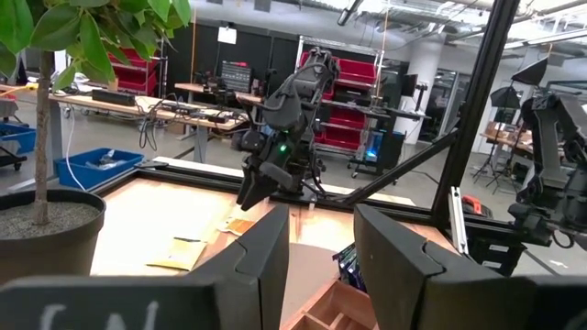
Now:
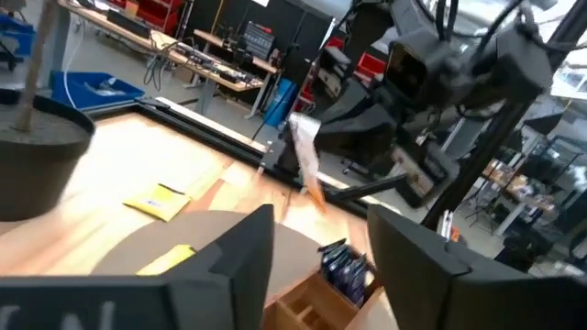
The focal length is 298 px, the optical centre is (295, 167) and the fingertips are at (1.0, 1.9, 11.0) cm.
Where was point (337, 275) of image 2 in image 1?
[356, 277]
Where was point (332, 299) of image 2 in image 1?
[359, 301]
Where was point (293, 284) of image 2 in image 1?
[318, 295]
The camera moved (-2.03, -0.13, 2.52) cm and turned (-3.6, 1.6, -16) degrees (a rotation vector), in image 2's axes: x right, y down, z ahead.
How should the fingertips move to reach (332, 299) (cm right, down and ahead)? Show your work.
In image 1: (359, 301)
Lens distortion: small
Corrected for the turn = (359, 301) rotated by (3.6, -1.6, 16) degrees = (313, 290)
Shift in x = 313 - 332 = -19 px
Pixels from centre = 313 - 295 = 18 px
Depth = (focal length * move right - pixels from centre * move ahead) / shift = (298 * (-2.03) - 18 * 2.52) / (-19) = (-604.94 - 45.36) / (-19) = -650.3 / (-19) = 34.2 cm
Right of the camera = (x - centre x) * depth / focal length = (332 - 295) * 34.2 / 298 = 4.2 cm
Down from the camera = (y - centre y) * depth / focal length = (299 - 167) * 34.2 / 298 = 15.1 cm
Offset = (right, down, depth) - fingertips = (4.2, 15.1, 34.2) - (1.0, 1.9, 11.0) = (3.2, 13.2, 23.2) cm
Between the fingers? no
